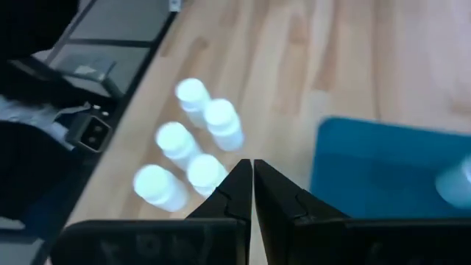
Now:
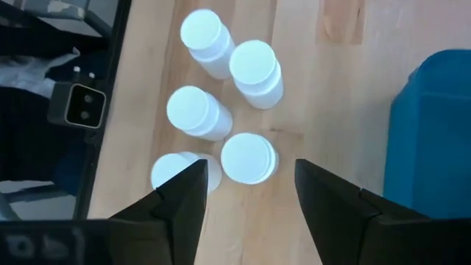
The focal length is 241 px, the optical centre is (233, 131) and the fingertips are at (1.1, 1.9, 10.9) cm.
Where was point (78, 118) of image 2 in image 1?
[86, 141]
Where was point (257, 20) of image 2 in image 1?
[231, 93]
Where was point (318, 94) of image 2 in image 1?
[267, 146]
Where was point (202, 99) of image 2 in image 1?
[182, 131]
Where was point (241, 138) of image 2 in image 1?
[204, 158]
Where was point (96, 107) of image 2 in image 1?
[101, 135]
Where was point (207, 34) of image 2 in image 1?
[193, 93]
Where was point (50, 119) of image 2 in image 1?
[67, 138]
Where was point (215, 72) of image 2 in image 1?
[195, 120]
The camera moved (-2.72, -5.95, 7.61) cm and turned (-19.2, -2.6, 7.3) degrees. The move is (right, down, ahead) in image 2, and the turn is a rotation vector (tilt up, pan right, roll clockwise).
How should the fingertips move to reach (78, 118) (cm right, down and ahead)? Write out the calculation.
Same point in image 1: (86, 141)
Lens distortion: small
With the camera's turn undone = (86, 141) rotated by (19.2, 2.6, -7.3) degrees = (94, 78)
Shift in y = 78 - 118 = -40 px
Pixels from centre = 78 - 131 = -53 px
Depth = (focal length * move down - pixels from centre * move ahead) / shift = (241 * (-5.95) - (-53) * 7.61) / (-40) = (-1433.95 - (-403.33)) / (-40) = -1030.62 / (-40) = 25.8 cm
Right of the camera ≈ -16.8 cm
Down from the camera ≈ -1.4 cm
From the fingertips = (right, down, depth) - fingertips = (-16.8, -1.4, 25.8) - (1.1, 1.9, 10.9) = (-17.9, -3.3, 14.9) cm
Between the fingers? no
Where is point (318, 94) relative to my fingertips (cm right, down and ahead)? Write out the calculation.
Same point in image 1: (267, 146)
Lens distortion: small
With the camera's turn undone = (267, 146) rotated by (19.2, 2.6, -7.3) degrees = (276, 58)
Shift in x = 276 - 318 = -42 px
Pixels from centre = 276 - 233 = 43 px
Depth = (focal length * move right - pixels from centre * move ahead) / shift = (241 * (-2.72) - 43 * 7.61) / (-42) = (-655.52 - 327.23) / (-42) = -982.75 / (-42) = 23.4 cm
Right of the camera = (x - centre x) * depth / focal length = (318 - 233) * 23.4 / 241 = 8.3 cm
Down from the camera = (y - centre y) * depth / focal length = (94 - 131) * 23.4 / 241 = -3.6 cm
From the fingertips = (right, down, depth) - fingertips = (8.3, -3.6, 23.4) - (1.1, 1.9, 10.9) = (7.2, -5.5, 12.5) cm
Between the fingers? no
